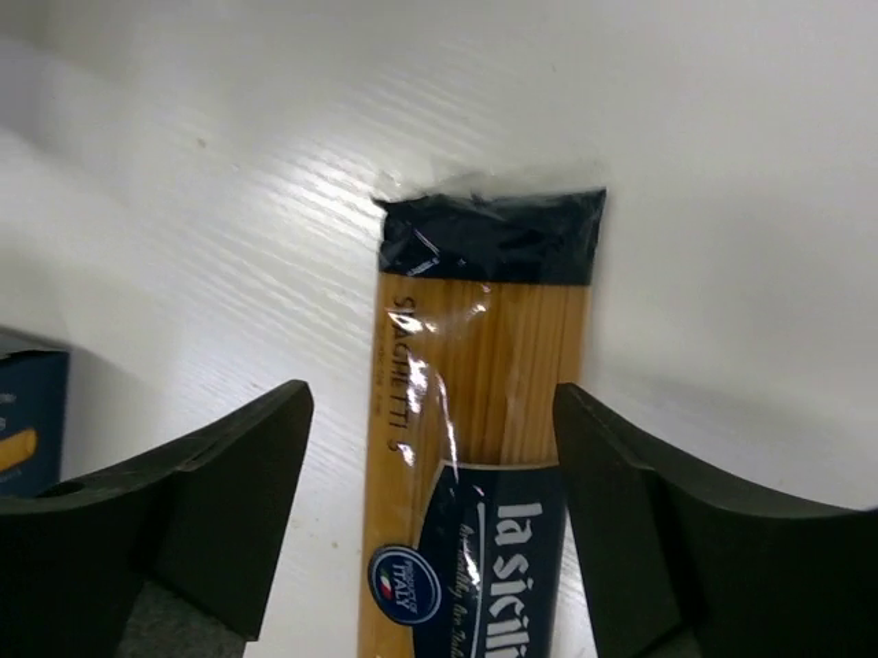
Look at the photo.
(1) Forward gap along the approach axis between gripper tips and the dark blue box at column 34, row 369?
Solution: It's 4.6 cm.
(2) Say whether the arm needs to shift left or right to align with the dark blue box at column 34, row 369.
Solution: left
